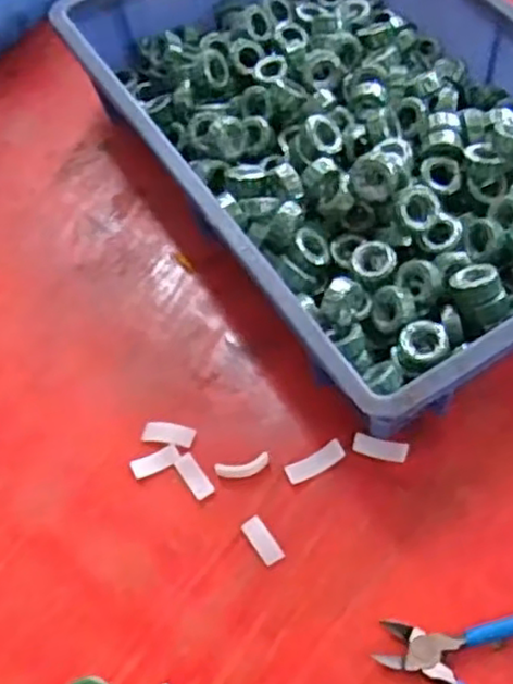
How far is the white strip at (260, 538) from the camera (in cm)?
46.8
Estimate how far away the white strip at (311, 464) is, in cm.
48.8
